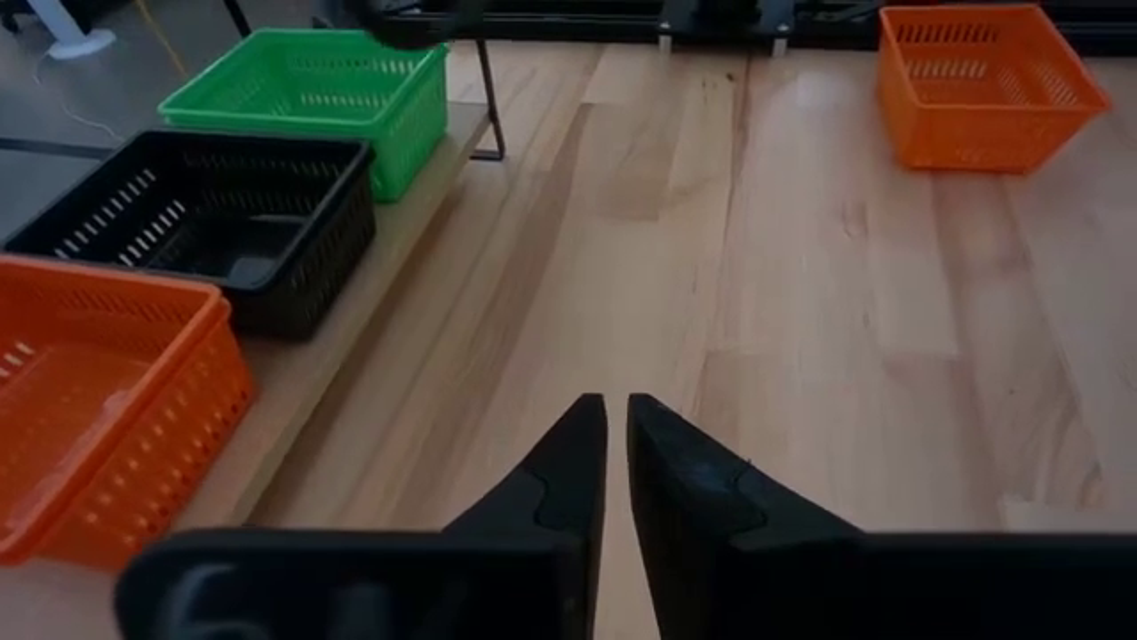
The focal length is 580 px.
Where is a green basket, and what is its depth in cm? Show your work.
Location: (306, 80)
Endpoints: (225, 55), (442, 134)
Size in the image = sqrt((442 - 225)^2 + (134 - 55)^2) = 231 px
Physical size: about 15.6 cm
Distance from the camera = focal length * physical size / size in the image = 580 * 15.6 / 231 = 39.2 cm
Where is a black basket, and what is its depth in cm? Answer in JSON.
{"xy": [238, 212], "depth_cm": 36.1}
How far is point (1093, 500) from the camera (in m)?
0.26
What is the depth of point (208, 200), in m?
0.36
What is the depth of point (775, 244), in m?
0.38
